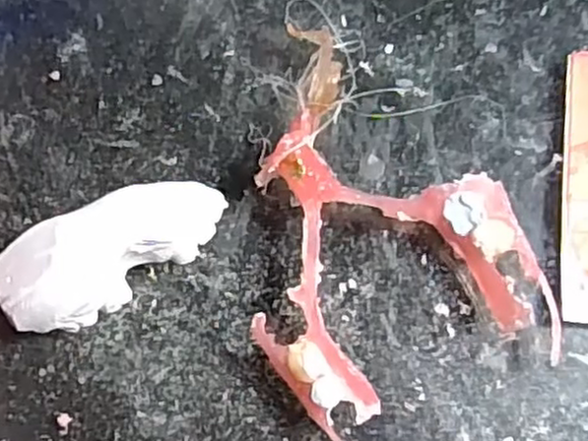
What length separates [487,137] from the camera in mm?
204

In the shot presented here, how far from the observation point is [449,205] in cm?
18.7

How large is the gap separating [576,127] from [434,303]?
2.47 inches

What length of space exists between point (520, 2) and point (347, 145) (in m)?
0.065

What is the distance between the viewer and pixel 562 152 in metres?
0.201

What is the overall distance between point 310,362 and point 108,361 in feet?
0.200

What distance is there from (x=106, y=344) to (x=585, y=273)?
133 millimetres

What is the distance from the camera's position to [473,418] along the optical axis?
0.193 meters

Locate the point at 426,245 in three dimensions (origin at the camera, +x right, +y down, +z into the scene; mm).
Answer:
(37, 7, 199)

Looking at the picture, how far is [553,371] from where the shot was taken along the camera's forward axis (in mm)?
193

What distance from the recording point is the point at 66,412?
0.648 ft

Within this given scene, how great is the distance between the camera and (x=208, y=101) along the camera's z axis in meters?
0.211

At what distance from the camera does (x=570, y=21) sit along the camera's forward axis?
0.211 meters

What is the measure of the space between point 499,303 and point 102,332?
0.362 ft

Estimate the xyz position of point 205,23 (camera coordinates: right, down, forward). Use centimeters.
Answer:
(-2.6, -5.8, 21.7)

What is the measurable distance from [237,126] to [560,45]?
0.095 m

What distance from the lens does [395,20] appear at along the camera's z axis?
0.696 feet

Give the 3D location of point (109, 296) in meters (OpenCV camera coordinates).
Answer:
(-0.049, 0.021, 0.191)
